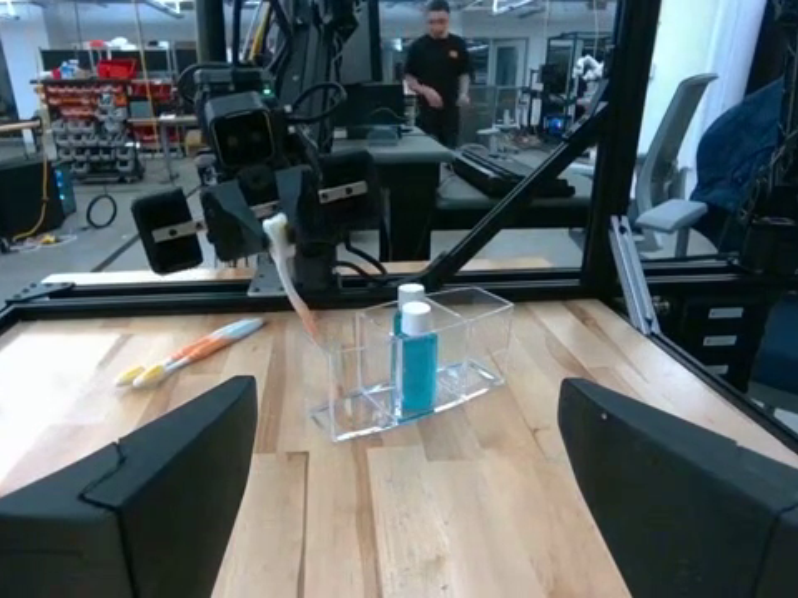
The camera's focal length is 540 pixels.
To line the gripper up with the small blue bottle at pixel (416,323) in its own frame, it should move 0.031 m right and 0.097 m down.
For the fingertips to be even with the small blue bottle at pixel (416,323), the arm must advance 0.281 m.
